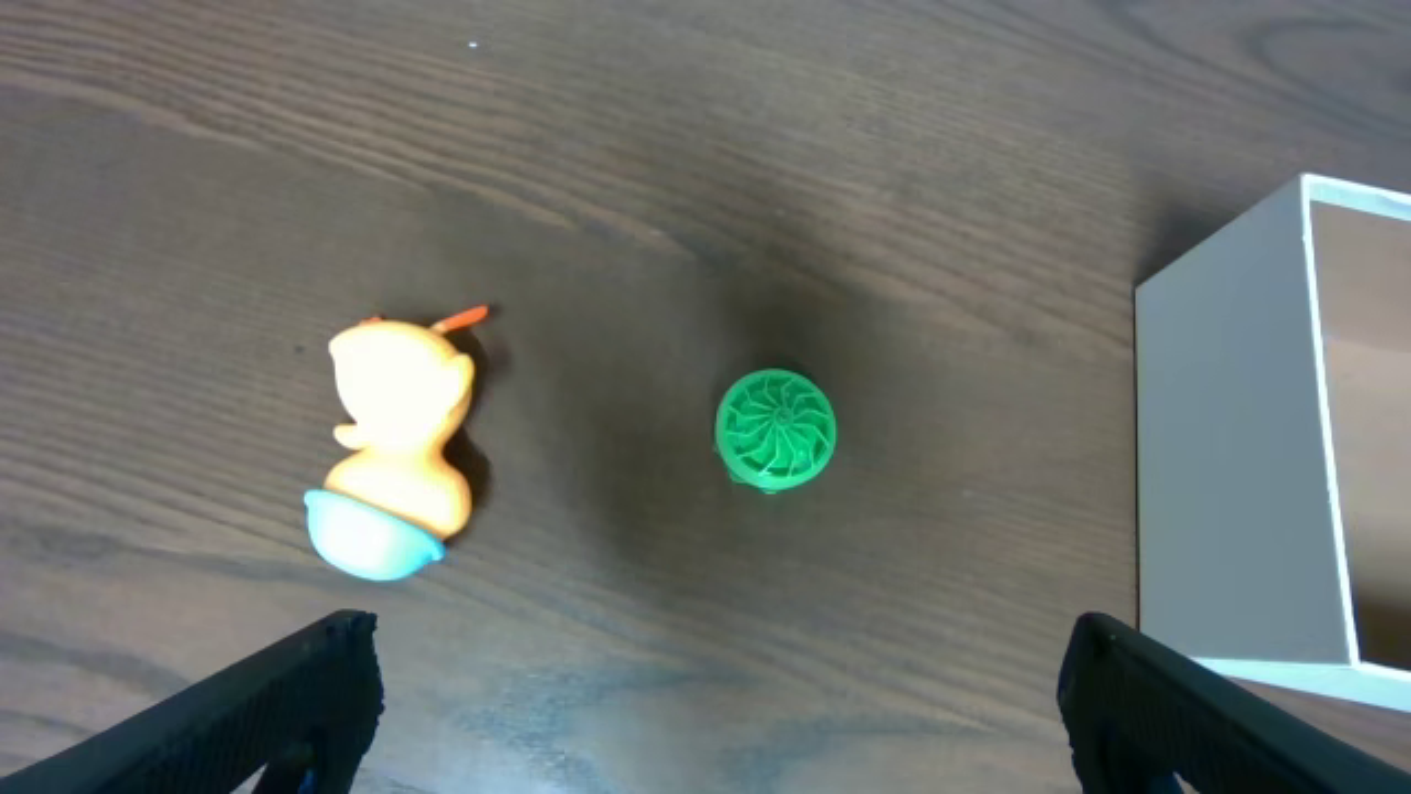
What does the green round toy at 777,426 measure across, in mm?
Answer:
50 mm
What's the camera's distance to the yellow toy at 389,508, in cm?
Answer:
26.2 cm
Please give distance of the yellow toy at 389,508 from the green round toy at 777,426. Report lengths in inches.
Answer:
6.0 in
